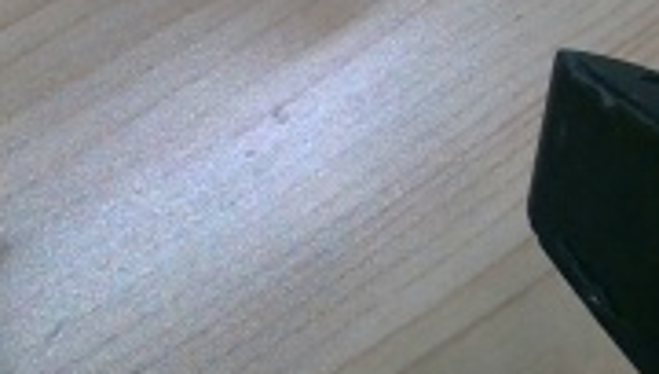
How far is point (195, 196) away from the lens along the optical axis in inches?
4.92

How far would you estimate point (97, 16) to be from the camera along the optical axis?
133mm

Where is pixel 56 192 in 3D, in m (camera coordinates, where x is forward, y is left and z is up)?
(0.119, 0.042, -0.001)

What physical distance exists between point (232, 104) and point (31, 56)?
35 millimetres

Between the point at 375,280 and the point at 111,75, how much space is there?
0.054 m

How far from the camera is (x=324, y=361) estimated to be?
0.393ft

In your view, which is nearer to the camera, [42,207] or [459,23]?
[42,207]

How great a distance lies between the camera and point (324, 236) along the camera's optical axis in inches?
5.04

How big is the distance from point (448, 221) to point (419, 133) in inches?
0.63

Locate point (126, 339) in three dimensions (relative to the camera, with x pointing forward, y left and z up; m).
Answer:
(0.113, 0.029, -0.022)

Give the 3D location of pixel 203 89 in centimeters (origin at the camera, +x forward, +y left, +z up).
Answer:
(13.3, 2.2, 1.6)

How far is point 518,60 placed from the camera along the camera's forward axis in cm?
15.3

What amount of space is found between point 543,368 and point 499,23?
0.063m

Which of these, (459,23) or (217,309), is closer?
(217,309)

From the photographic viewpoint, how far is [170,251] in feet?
0.394

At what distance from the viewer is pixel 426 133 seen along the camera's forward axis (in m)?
0.141

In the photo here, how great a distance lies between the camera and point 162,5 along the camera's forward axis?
0.452ft

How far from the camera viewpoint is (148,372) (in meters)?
0.112

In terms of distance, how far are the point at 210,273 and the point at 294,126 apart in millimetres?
30

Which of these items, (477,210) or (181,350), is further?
(477,210)

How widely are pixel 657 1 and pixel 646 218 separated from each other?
9.4 cm
